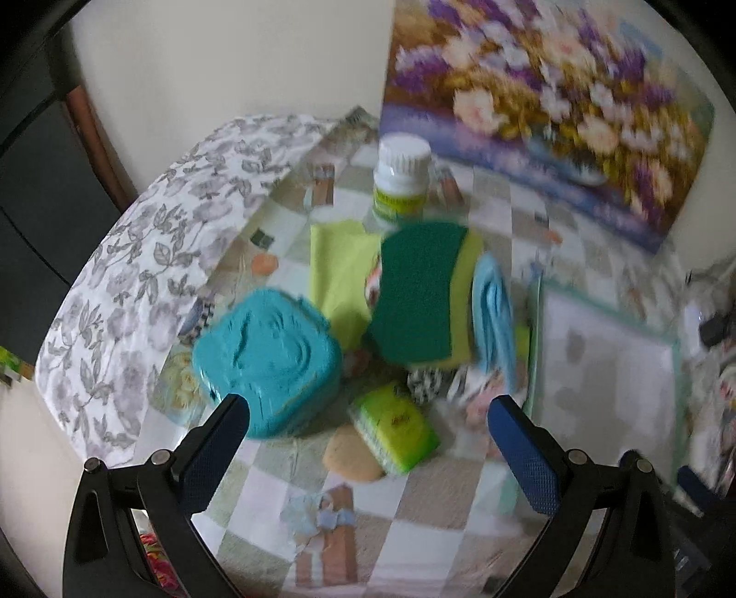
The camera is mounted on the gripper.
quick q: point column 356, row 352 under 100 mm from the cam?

No.

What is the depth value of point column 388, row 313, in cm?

18.9 cm.

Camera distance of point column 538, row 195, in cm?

36.5 cm.

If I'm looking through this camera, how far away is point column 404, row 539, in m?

0.171 m.

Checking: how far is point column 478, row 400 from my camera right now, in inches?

7.9 in.

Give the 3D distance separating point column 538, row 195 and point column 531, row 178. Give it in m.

0.031 m.

